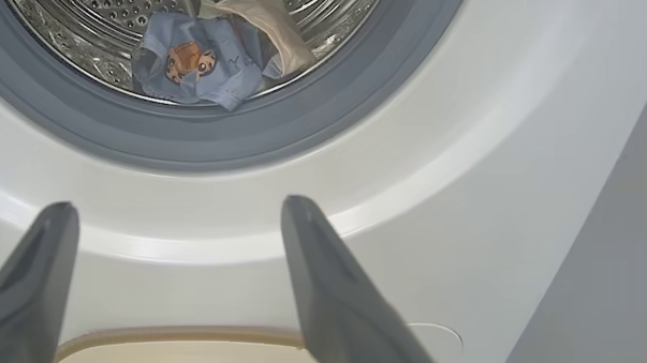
Along the camera's viewing axis, the point at (177, 240) is 0.41 meters out.
From the look of it, the point at (158, 67) is 0.42 meters from the camera.
The point at (170, 141) and the point at (646, 230) are 0.73 meters apart.
From the point at (133, 125) to the point at (126, 206) it is 0.07 meters.
Taking the point at (126, 206) as the reference, the point at (646, 230) is farther away by 0.46 meters.
The segment joining the point at (158, 67) and the point at (194, 178) has a length of 0.10 meters.
